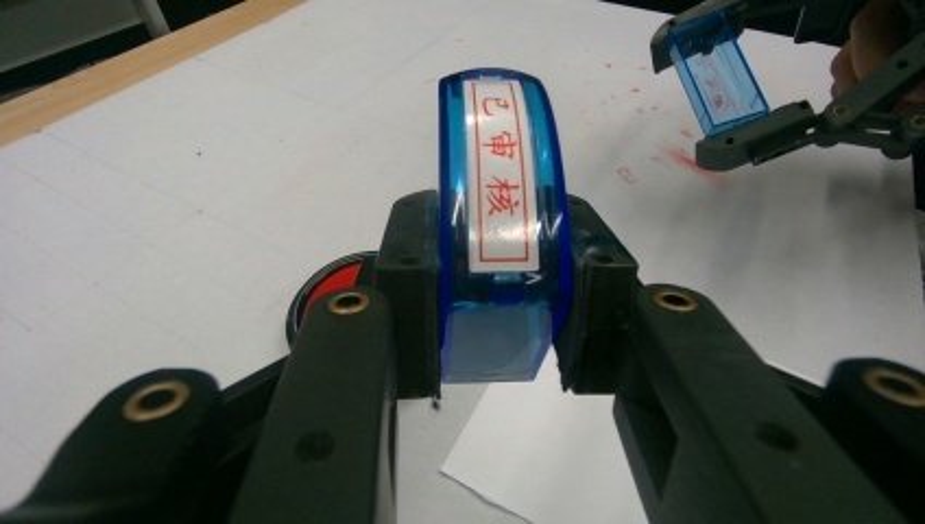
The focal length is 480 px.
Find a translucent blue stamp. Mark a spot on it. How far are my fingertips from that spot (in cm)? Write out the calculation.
Where the fingertips would meet: pixel (483, 242), depth ≈ 10.8 cm
Translucent blue stamp: pixel (505, 258), depth ≈ 9.0 cm
Forward = object depth - fingertip depth = 9.0 - 10.8 = -1.8 cm
Right of the fingertips ≈ 0.3 cm
Down from the fingertips ≈ 0.4 cm
Distance = sqrt(forward^2 + right^2 + down^2) = sqrt((-1.8)^2 + 0.3^2 + 0.4^2) = 1.9 cm
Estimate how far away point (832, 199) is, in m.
0.271
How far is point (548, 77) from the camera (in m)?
0.357
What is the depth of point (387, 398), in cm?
6.1
